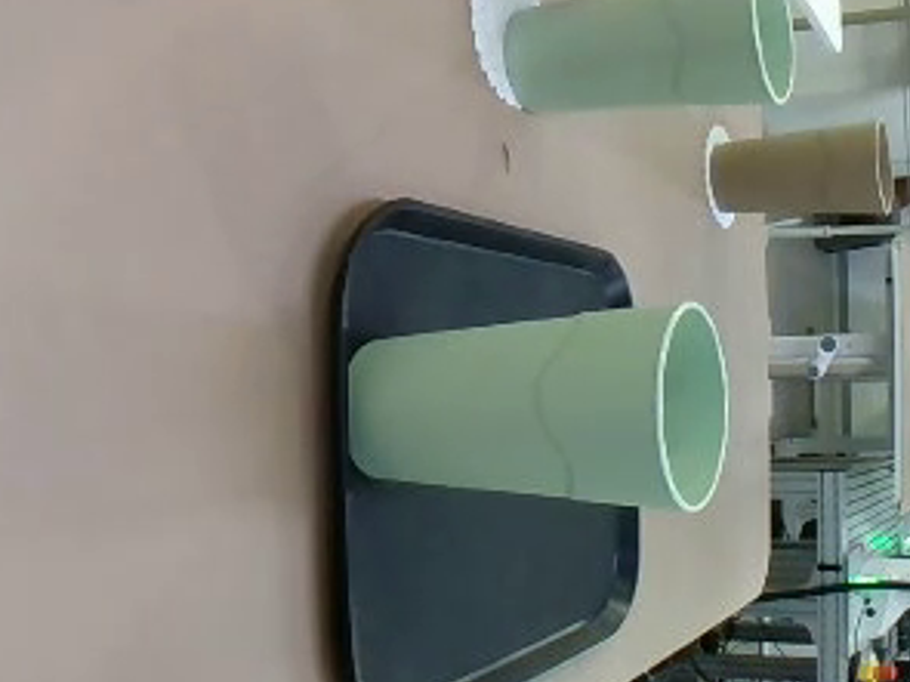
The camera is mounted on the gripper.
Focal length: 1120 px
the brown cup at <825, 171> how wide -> roughly 7.3 centimetres
